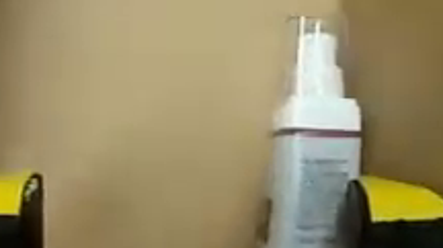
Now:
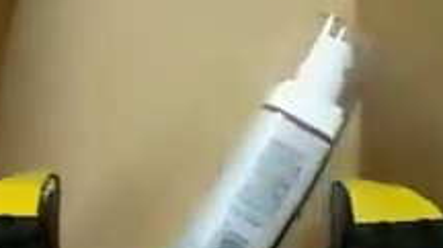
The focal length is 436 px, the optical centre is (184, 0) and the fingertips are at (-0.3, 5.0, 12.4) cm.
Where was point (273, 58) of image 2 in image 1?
[259, 58]
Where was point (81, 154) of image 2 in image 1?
[56, 150]
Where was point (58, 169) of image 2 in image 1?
[39, 167]
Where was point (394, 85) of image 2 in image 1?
[381, 90]
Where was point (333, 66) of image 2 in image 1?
[325, 60]
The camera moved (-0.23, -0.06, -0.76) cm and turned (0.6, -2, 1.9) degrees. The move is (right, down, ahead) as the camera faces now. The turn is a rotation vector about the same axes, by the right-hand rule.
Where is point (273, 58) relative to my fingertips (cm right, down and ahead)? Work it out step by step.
Match in image 1: (259, 58)
Lens distortion: small
With the camera's turn undone = (259, 58) rotated by (-0.6, 2, -1.9) degrees = (277, 60)
Parallax in x = 277 - 273 = 4 px, too small to triangulate
Depth by eye: about 16.8 cm
Right of the camera = (x - centre x) * depth / focal length = (273 - 184) * 16.8 / 436 = 3.4 cm
Down from the camera = (y - centre y) * depth / focal length = (58 - 0) * 16.8 / 436 = 2.2 cm
Offset = (right, down, depth) - fingertips = (3.4, 2.2, 16.8) - (-0.3, 5.0, 12.4) = (3.7, -2.8, 4.4) cm
Between the fingers? no
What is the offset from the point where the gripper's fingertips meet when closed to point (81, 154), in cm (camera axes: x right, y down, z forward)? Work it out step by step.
Match in image 1: (56, 150)
Lens distortion: too large to triangulate
Depth by eye: about 15.4 cm
Right of the camera: about -3.9 cm
Down from the camera: about 5.8 cm
Offset = (right, down, depth) - fingertips = (-3.9, 5.8, 15.4) - (-0.3, 5.0, 12.4) = (-3.6, 0.8, 3.0) cm
Between the fingers? no
